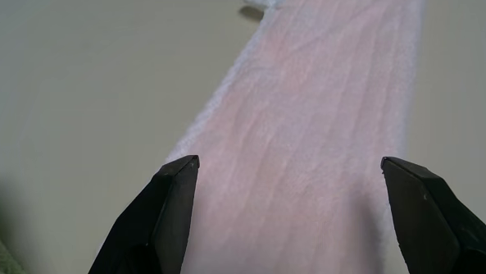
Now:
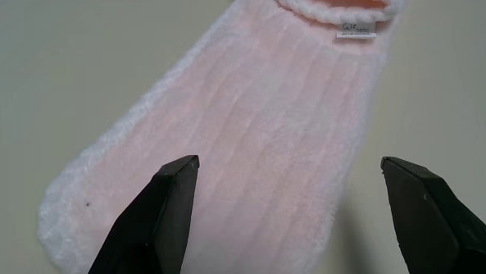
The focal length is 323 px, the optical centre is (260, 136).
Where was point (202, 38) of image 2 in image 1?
[228, 75]
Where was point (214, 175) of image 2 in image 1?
[256, 223]
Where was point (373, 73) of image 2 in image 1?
[406, 95]
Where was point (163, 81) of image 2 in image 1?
[195, 125]
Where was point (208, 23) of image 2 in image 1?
[232, 57]
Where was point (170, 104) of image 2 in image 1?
[204, 150]
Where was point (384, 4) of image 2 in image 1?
moved
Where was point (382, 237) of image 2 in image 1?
out of view
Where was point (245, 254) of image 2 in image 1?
out of view
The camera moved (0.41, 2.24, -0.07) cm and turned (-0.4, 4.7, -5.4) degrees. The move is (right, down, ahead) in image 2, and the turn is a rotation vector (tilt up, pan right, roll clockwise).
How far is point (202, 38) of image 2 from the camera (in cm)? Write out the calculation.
Same point in image 1: (228, 75)
Lens distortion: small
With the camera's turn undone = (228, 75) rotated by (0.4, -4.7, 5.4) degrees = (207, 68)
Disparity in y = 68 − 38 = 30 px
Pixels from centre = 68 − 136 = -68 px
Depth = (focal length × move down − pixels from centre × move ahead) / disparity = (323 × 2.24 − (-68) × (-0.07)) / 30 = (723.52 − 4.76) / 30 = 718.76 / 30 = 24.0 cm
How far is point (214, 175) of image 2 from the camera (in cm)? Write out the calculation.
Same point in image 1: (256, 223)
Lens distortion: small
With the camera's turn undone = (256, 223) rotated by (0.4, -4.7, 5.4) degrees = (221, 219)
Disparity in y = 219 − 175 = 44 px
Pixels from centre = 219 − 136 = 83 px
Depth = (focal length × move down − pixels from centre × move ahead) / disparity = (323 × 2.24 − 83 × (-0.07)) / 44 = (723.52 − (-5.81)) / 44 = 729.33 / 44 = 16.6 cm
